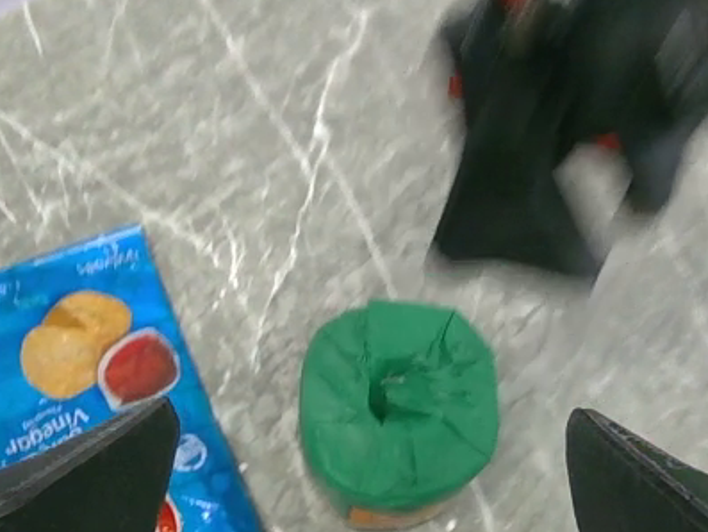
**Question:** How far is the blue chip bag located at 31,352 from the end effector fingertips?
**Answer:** 0.387 meters.

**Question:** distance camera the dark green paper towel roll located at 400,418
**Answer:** 0.366 meters.

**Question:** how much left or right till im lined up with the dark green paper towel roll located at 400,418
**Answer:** Right 0.007 meters.

